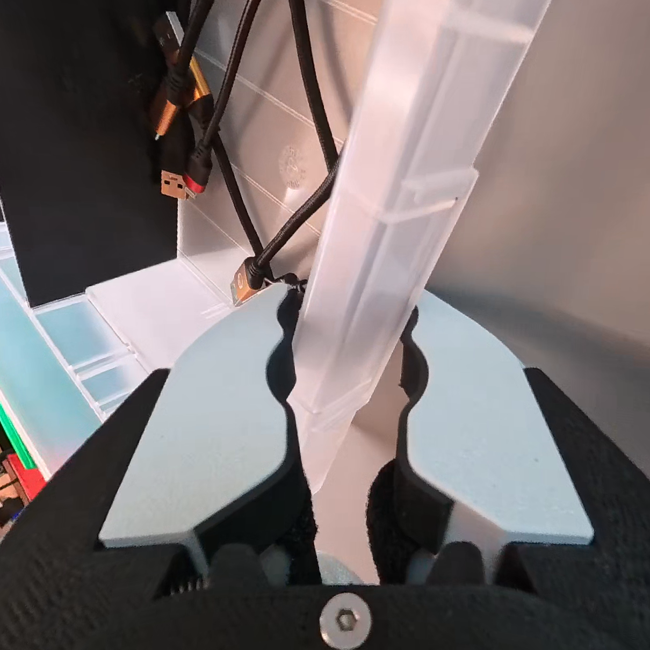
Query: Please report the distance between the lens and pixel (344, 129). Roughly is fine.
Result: 14cm.
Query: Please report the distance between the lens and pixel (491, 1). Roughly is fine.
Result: 7cm.
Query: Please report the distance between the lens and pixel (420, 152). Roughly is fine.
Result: 8cm.
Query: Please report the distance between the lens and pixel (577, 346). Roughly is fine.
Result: 11cm.
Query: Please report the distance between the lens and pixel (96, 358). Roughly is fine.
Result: 22cm.
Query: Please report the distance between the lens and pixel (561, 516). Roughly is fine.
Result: 6cm.
